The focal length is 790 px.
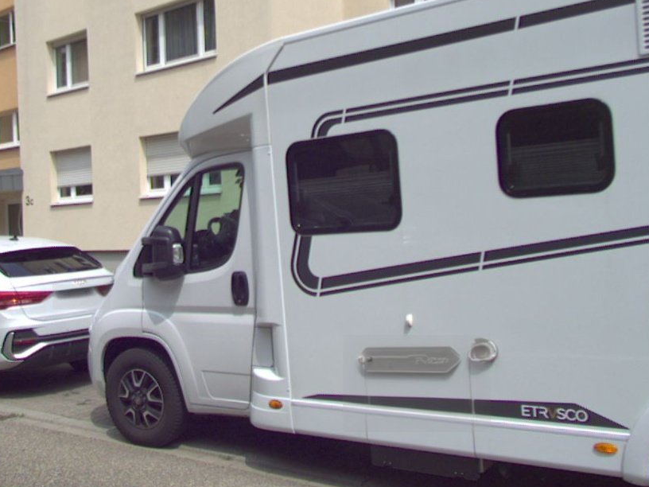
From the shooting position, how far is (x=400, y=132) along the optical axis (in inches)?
174

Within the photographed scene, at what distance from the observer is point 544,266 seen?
4.08 m

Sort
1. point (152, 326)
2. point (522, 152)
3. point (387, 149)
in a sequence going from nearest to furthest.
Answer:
point (522, 152) < point (387, 149) < point (152, 326)

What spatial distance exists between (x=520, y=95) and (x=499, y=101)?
0.34 ft

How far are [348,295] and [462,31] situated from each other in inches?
58.9

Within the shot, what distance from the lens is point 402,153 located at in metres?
4.32

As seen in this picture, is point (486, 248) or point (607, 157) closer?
point (607, 157)

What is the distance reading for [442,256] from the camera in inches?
171

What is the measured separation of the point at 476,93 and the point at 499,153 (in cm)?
32

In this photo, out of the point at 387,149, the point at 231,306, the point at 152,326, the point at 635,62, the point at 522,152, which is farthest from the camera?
the point at 152,326

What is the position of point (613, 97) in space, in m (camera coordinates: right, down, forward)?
(1.25, -0.63, 3.78)

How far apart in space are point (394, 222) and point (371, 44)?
3.11ft

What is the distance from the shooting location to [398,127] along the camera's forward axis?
441cm

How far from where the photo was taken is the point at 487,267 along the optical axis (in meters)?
4.22

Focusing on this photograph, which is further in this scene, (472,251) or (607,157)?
(472,251)

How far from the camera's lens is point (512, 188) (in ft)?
13.5

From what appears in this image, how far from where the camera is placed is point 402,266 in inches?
175

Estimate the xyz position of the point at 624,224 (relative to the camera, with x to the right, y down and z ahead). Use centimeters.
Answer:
(133, -9, 388)

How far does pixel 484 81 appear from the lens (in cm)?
411

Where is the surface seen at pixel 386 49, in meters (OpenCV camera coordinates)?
(0.32, -1.02, 4.41)

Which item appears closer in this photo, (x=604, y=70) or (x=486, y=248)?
(x=604, y=70)

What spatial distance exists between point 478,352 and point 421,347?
30cm

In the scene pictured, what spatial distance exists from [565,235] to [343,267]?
1.20m
